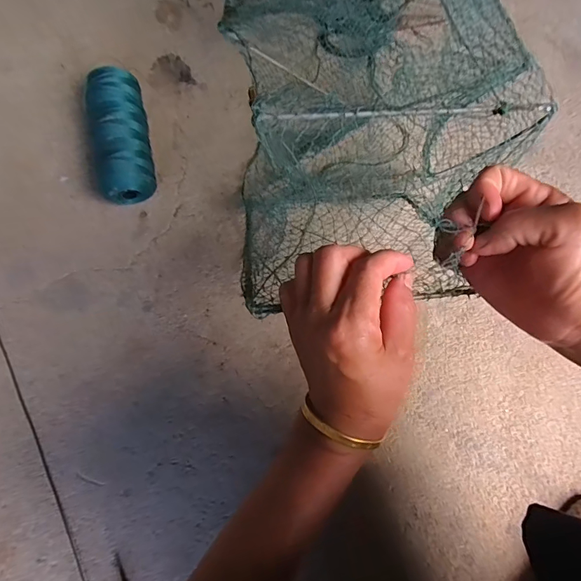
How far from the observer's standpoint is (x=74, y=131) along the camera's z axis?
54.4cm

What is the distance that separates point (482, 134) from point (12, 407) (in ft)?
2.02

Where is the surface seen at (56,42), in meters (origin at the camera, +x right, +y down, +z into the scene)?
(-0.335, -0.355, 0.567)

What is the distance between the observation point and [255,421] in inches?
17.75

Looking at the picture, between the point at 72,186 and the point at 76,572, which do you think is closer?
the point at 76,572

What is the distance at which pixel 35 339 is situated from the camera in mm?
480

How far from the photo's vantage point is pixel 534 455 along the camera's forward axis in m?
0.46

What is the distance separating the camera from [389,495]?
1.450ft

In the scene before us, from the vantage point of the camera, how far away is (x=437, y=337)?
19.08 inches

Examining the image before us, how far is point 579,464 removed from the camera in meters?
0.46

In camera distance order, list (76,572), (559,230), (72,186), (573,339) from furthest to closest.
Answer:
(72,186) → (76,572) → (573,339) → (559,230)

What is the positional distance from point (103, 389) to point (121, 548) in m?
0.17

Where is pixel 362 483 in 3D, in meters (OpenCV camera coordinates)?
(0.080, 0.216, 0.444)

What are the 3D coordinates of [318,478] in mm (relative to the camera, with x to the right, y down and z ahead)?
(17, 112, 236)

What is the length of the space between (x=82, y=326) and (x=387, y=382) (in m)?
0.40

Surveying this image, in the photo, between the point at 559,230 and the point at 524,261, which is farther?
the point at 524,261

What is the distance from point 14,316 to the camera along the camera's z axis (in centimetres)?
48.8

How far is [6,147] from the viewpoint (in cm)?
53.7

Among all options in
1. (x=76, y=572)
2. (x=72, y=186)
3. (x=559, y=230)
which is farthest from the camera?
(x=72, y=186)

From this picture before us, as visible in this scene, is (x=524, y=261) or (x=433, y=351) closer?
(x=524, y=261)

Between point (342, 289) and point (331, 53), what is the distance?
0.47 m

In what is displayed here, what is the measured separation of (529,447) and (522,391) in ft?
0.21

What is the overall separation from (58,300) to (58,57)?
0.35m
